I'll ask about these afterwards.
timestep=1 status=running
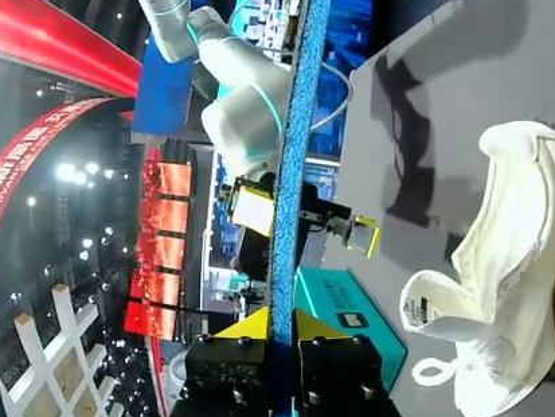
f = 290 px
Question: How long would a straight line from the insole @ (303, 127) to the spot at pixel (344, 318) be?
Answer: About 0.50 m.

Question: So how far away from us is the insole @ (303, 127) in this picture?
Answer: About 0.08 m.

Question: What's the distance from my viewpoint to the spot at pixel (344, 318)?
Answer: About 0.50 m.

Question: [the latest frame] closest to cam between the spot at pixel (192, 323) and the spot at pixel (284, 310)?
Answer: The spot at pixel (284, 310).

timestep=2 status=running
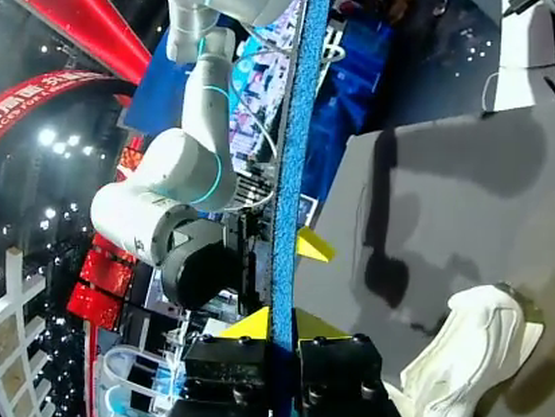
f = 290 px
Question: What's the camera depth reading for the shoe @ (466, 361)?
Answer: About 0.20 m.

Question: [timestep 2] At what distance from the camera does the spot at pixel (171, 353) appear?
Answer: About 5.22 m.

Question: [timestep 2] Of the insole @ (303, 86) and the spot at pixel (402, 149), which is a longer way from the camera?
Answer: The spot at pixel (402, 149).

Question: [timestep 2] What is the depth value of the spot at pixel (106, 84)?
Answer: About 4.63 m.

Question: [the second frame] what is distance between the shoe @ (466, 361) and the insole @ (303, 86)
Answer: About 0.28 m.

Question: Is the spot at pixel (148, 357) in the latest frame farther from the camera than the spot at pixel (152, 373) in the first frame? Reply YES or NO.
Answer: NO.

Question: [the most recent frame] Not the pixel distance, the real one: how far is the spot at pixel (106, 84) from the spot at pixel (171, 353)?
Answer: About 5.71 m.

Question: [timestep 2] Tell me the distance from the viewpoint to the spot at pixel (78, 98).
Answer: About 4.15 m.

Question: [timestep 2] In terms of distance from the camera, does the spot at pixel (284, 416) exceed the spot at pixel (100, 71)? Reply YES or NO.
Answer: NO.

